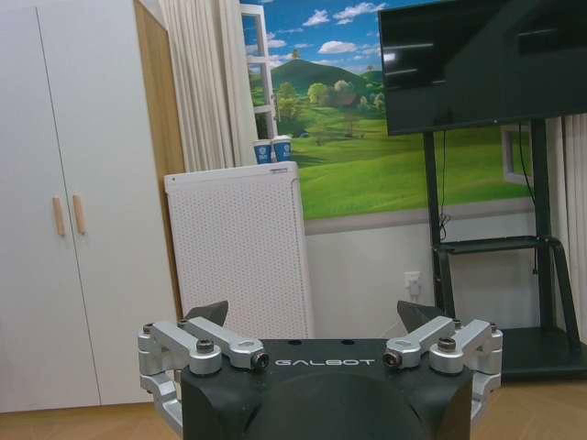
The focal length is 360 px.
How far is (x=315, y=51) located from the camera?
1.906 meters

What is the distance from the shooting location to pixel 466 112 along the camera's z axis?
1655mm

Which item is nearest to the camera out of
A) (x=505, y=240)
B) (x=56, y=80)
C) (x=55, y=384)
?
(x=56, y=80)

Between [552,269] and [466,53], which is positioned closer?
[466,53]

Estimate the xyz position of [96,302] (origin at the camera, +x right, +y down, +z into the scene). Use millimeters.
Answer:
(-872, 337, 1575)

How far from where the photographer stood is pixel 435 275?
73.24 inches

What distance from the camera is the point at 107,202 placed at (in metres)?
1.528

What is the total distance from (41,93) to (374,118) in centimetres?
153.8

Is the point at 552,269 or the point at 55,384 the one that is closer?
the point at 55,384

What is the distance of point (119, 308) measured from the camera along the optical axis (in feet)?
5.167

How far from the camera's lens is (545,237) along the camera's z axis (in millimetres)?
1762

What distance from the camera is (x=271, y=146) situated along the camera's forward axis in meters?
1.613

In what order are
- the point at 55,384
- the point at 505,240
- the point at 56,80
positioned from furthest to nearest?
the point at 505,240
the point at 55,384
the point at 56,80

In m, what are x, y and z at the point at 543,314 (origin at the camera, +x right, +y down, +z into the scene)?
(1.277, 0.462, 1.851)

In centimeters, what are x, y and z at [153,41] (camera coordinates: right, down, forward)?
(-63.8, -82.6, 161.2)

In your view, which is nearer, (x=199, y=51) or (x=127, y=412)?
(x=127, y=412)

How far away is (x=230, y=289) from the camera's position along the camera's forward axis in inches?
61.23

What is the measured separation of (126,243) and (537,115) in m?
1.918

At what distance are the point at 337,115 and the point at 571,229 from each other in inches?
51.56

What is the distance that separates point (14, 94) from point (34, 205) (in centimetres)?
46.4

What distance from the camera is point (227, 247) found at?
1537 millimetres

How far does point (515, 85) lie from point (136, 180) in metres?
1.728

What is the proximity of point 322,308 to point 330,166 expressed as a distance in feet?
2.609
